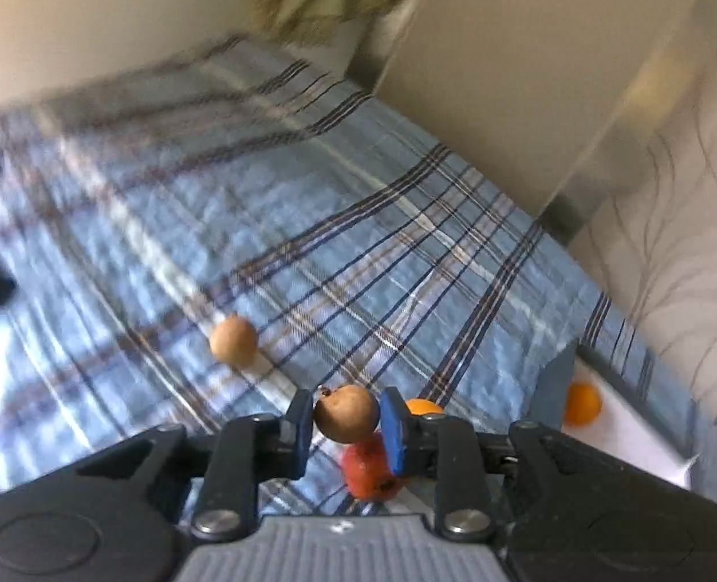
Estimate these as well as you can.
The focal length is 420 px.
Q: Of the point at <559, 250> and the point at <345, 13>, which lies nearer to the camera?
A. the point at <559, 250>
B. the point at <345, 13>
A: A. the point at <559, 250>
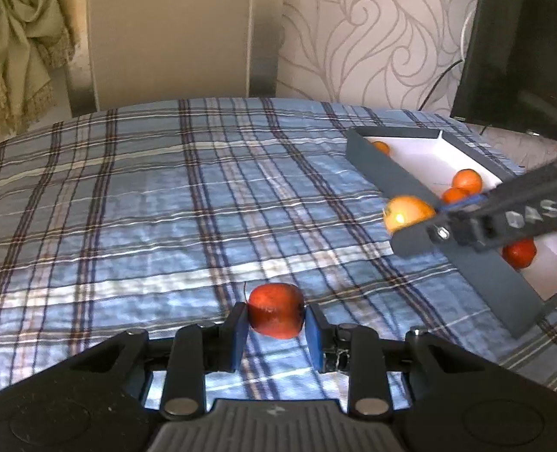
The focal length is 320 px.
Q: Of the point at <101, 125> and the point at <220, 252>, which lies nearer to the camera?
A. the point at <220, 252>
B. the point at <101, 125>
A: A. the point at <220, 252>
